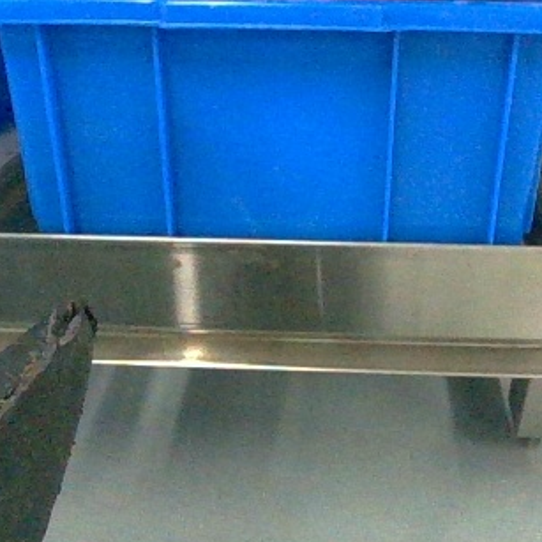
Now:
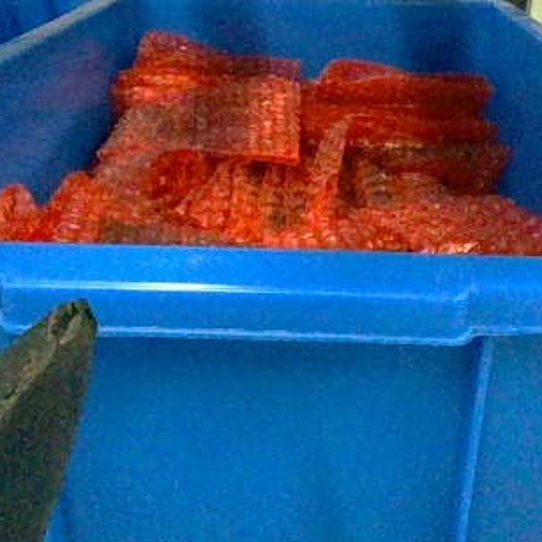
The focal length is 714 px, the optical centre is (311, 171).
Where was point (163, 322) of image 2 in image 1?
[238, 21]
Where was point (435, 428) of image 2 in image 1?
[372, 97]
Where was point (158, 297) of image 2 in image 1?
[235, 8]
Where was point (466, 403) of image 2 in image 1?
[388, 79]
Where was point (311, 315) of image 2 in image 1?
[308, 16]
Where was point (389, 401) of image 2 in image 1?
[348, 80]
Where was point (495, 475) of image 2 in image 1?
[405, 127]
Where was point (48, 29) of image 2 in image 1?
out of view
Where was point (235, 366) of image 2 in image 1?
[270, 59]
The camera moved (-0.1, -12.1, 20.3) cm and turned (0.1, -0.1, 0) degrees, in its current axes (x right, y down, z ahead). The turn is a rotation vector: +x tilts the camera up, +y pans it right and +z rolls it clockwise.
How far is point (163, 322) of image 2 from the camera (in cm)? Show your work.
Same point in image 1: (238, 21)
Lens distortion: small
With the camera's turn undone = (238, 21) rotated by (-0.1, 0.1, 0) degrees = (239, 22)
Shift in y = 22 - 322 = -300 px
Pixels from centre = 22 - 171 = -149 px
Depth = (focal length × move down - pixels from centre × move ahead) / shift = (714 × (-12.1) - (-149) × 20.3) / (-300) = (-8639.4 - (-3024.7)) / (-300) = -5614.7 / (-300) = 18.7 cm
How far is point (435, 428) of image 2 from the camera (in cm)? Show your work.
Same point in image 1: (372, 97)
Lens distortion: small
With the camera's turn undone = (372, 97) rotated by (-0.1, 0.1, 0) degrees = (373, 98)
Shift in y = 98 - 428 = -330 px
Pixels from centre = 98 - 171 = -73 px
Depth = (focal length × move down - pixels from centre × move ahead) / shift = (714 × (-12.1) - (-73) × 20.3) / (-330) = (-8639.4 - (-1481.9)) / (-330) = -7157.5 / (-330) = 21.7 cm
